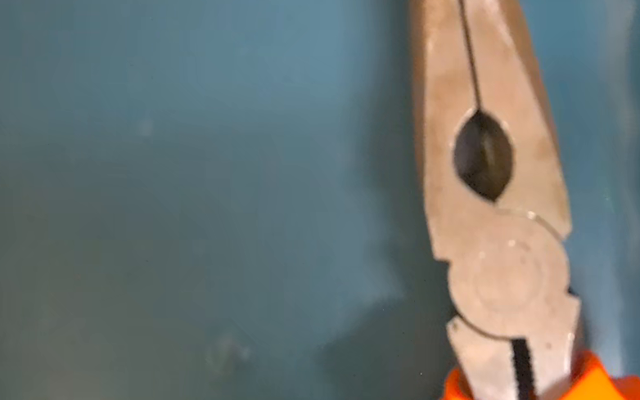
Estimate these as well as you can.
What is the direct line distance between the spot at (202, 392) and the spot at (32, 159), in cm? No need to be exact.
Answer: Looks like 4 cm.
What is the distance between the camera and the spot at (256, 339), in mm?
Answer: Approximately 89 mm.
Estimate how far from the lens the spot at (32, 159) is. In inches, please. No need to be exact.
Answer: It's about 4 in away.
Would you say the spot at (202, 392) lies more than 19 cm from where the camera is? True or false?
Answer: False.
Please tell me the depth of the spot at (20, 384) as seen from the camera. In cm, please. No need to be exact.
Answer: About 9 cm.
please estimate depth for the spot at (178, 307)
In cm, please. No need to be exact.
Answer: Looks like 9 cm.
